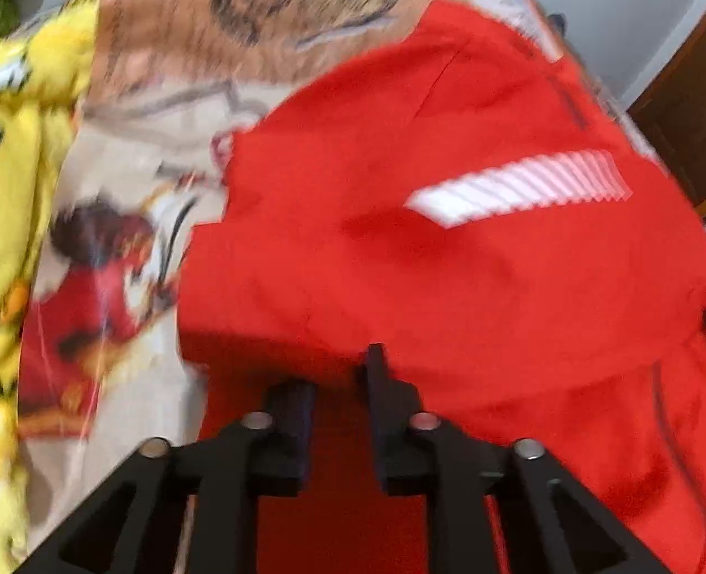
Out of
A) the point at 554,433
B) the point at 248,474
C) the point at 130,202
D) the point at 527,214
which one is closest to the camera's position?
the point at 248,474

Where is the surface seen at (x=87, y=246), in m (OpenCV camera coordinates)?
(-0.186, -0.026, 0.185)

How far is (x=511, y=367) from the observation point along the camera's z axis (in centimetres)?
13.9

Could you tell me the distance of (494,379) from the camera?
13.7cm

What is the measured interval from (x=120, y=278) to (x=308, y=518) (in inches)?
7.47

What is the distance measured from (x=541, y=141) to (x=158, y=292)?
279 mm

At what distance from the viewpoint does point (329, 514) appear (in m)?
0.11

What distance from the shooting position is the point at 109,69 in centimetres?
19.5

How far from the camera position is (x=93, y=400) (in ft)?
0.52

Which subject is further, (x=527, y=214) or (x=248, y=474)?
(x=527, y=214)

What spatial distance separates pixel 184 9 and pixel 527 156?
0.31 m

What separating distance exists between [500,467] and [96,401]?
21.3cm

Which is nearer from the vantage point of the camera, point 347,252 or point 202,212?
point 347,252

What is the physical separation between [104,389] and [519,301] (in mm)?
234

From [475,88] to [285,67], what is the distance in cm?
17.8

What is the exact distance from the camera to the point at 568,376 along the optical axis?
140mm

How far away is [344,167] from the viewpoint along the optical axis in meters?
0.21

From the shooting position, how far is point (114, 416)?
0.15 metres

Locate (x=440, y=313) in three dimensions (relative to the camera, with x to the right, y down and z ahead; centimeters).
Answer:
(3.9, 1.2, 14.9)

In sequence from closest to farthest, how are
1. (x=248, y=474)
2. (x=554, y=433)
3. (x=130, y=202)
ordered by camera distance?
(x=248, y=474) < (x=554, y=433) < (x=130, y=202)

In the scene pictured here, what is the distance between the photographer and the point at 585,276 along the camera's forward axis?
0.16 meters

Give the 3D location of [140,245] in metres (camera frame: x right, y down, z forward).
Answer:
(-0.147, -0.027, 0.202)
